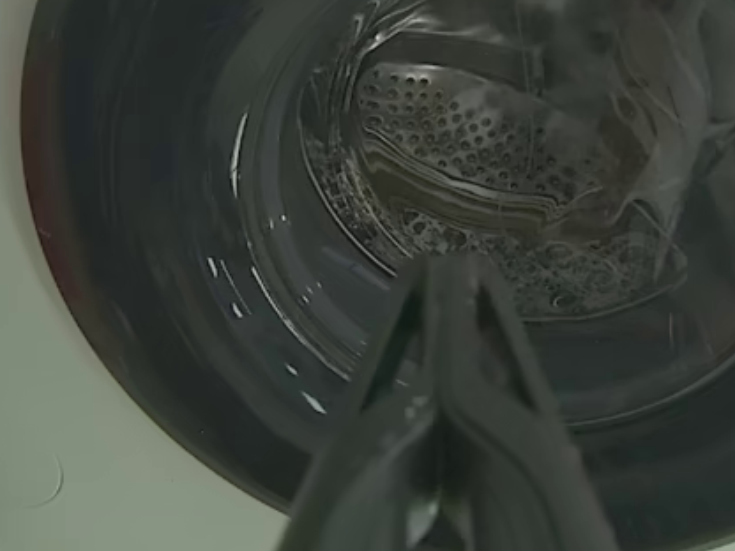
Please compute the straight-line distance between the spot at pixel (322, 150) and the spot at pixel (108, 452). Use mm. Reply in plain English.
The real-world distance between the spot at pixel (322, 150) and the spot at pixel (108, 452) is approximately 272mm.
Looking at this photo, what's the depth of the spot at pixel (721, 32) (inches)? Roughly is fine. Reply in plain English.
The estimated depth of the spot at pixel (721, 32) from the camera is 15in.
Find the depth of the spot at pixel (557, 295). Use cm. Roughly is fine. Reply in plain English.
In camera coordinates, the spot at pixel (557, 295) has a depth of 53cm.
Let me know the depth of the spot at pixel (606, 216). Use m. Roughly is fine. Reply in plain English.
The range from the camera to the spot at pixel (606, 216) is 0.50m.
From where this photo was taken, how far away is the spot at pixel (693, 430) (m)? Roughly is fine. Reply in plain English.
From the viewpoint of this photo, the spot at pixel (693, 430) is 0.51m away.
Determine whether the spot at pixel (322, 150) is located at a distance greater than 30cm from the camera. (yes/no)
Yes.
